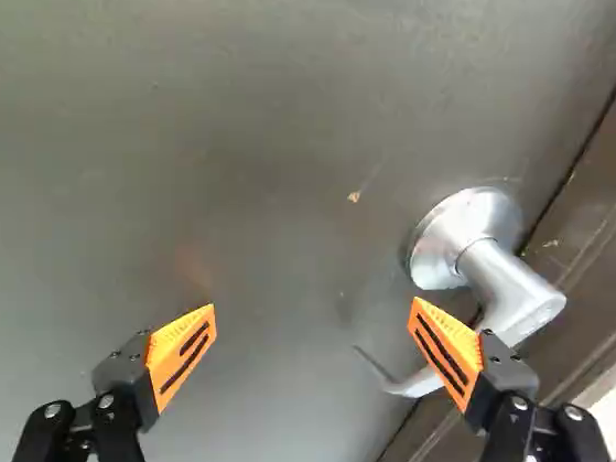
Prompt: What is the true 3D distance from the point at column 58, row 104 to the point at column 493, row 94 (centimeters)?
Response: 20.7

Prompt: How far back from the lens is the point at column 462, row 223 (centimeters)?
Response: 17.4

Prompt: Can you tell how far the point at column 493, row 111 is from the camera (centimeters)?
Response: 15.1

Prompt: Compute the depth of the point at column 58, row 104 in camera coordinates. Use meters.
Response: 0.109

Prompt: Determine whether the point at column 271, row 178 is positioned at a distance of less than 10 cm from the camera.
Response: No.

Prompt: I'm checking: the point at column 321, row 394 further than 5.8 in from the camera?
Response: Yes.

